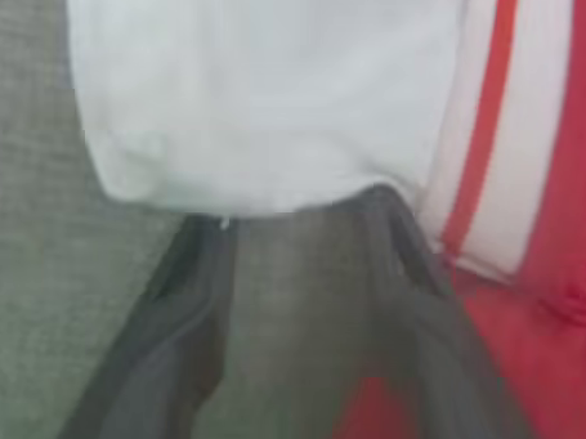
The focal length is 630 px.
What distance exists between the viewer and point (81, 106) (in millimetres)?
98

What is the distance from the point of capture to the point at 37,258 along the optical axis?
0.098 meters

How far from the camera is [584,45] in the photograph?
11.2 cm

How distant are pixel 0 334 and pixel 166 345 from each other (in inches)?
1.34

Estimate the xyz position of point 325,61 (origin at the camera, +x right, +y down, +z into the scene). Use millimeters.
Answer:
(5, -26, 102)

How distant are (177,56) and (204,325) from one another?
44mm

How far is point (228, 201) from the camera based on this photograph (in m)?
0.102

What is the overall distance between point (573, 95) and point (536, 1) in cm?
1.9

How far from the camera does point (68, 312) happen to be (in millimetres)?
99

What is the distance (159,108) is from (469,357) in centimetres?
5.9

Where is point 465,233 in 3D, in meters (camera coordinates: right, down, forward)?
(0.029, 0.002, 0.107)

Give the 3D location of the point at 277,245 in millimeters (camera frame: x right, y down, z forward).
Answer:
(-3, 4, 107)

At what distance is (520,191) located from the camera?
0.352 feet

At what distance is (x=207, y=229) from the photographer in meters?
0.097

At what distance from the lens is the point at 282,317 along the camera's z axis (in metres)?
0.108

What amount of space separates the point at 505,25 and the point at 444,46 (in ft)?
0.044

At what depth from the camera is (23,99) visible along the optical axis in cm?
9.8
